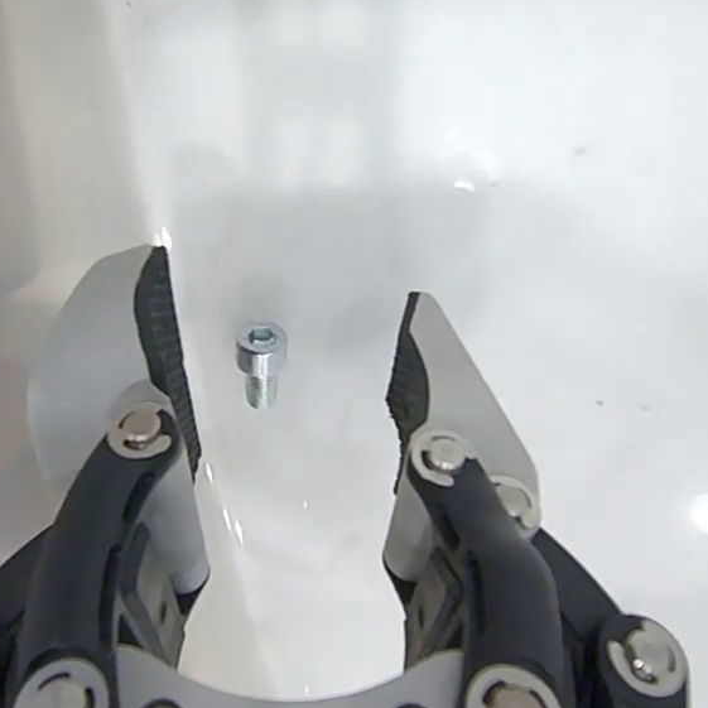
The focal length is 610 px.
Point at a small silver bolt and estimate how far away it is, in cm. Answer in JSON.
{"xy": [259, 366], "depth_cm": 15.1}
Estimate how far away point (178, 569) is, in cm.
9.5
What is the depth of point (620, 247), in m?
0.13
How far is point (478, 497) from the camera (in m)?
0.08
